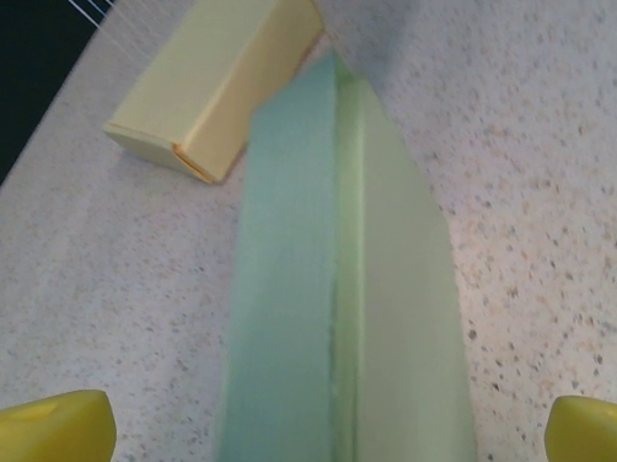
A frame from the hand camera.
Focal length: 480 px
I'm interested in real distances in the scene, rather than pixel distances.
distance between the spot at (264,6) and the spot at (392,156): 8.6 inches
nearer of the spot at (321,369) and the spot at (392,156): the spot at (321,369)
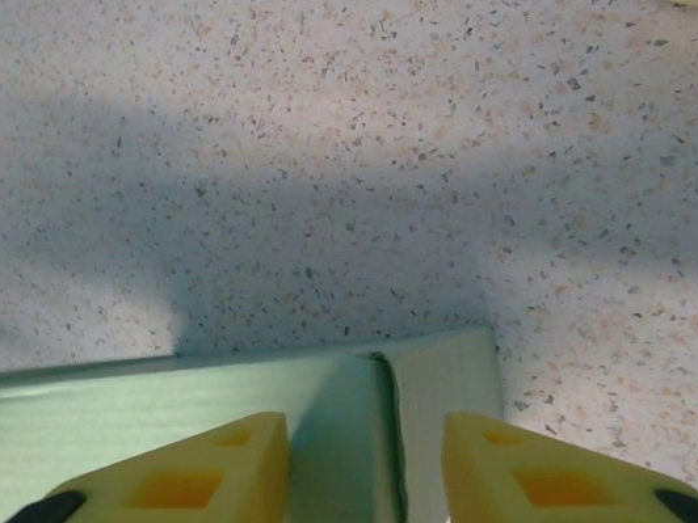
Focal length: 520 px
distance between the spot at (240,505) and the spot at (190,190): 8.2 inches
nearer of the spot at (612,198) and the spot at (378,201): the spot at (612,198)
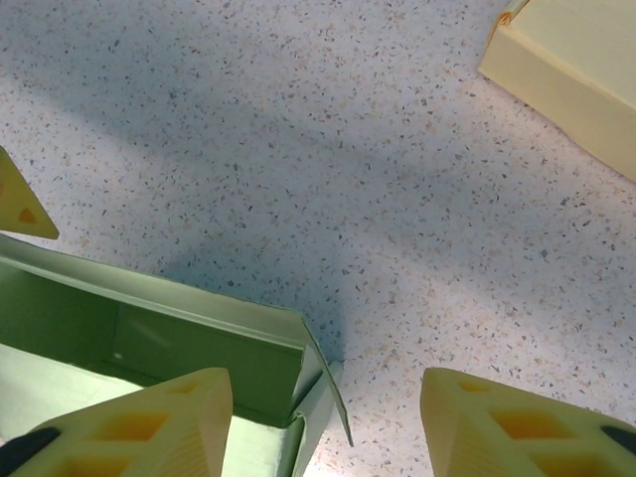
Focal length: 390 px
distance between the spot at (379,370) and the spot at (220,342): 3.6 inches
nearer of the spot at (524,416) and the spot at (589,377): the spot at (524,416)
